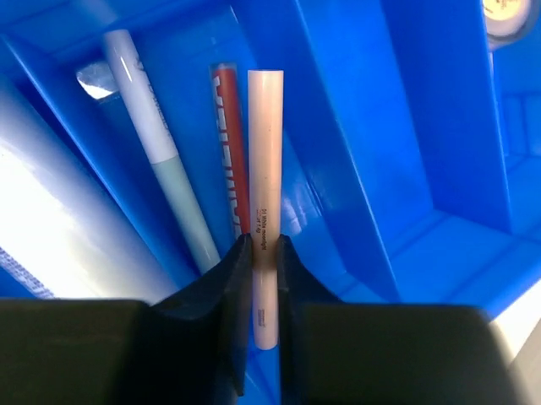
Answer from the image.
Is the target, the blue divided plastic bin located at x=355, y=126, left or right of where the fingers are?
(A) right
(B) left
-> A
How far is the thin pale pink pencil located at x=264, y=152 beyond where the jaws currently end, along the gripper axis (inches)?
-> 0.4in.
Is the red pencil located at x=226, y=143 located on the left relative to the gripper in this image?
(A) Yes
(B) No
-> A
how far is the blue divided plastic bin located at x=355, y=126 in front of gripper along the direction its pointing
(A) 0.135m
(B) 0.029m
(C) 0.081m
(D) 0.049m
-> C
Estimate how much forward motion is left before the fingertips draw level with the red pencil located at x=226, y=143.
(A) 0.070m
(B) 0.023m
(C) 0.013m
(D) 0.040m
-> D
